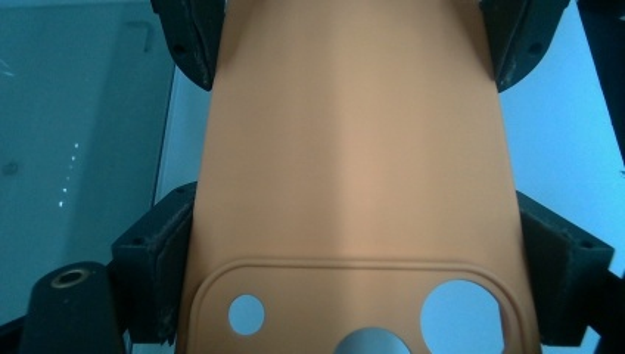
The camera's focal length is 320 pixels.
Of the spot at (398, 37) and the spot at (89, 214), which sits deeper in the scene?
[1] the spot at (398, 37)
[2] the spot at (89, 214)
[2] the spot at (89, 214)
Of the spot at (299, 171) and the spot at (588, 213), which sits deeper in the scene?
[1] the spot at (299, 171)
[2] the spot at (588, 213)
[2] the spot at (588, 213)
Tell me the distance from the camera to the spot at (223, 134).
[1] 121 mm
[2] 44 mm
[3] 27 mm
[4] 73 mm
[4] 73 mm
How far is the spot at (397, 58) from me, looking through this camera?
[1] 42 mm
[2] 23 mm
[3] 141 mm
[4] 77 mm
[4] 77 mm
